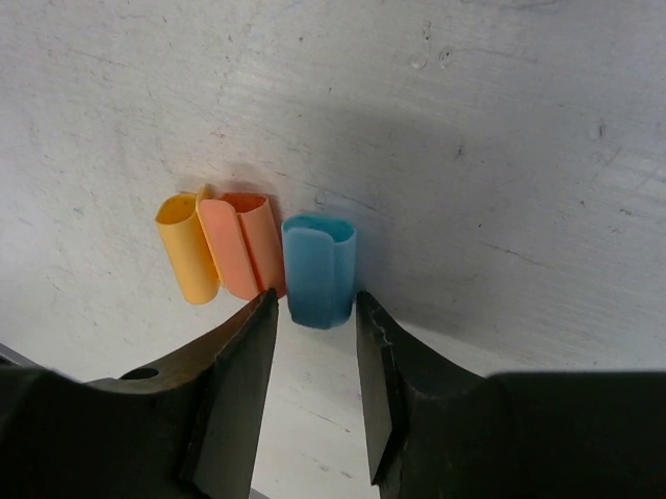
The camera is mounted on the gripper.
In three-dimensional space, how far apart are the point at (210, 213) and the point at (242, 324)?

Approximately 1.7 inches

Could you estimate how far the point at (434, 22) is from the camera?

Approximately 3.5 inches

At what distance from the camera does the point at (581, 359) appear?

Approximately 4.8 inches

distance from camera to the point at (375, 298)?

Approximately 5.8 inches

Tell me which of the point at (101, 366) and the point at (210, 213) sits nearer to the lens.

The point at (210, 213)

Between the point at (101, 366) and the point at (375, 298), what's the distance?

Approximately 10.7 inches

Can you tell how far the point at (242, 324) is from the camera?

Approximately 4.2 inches

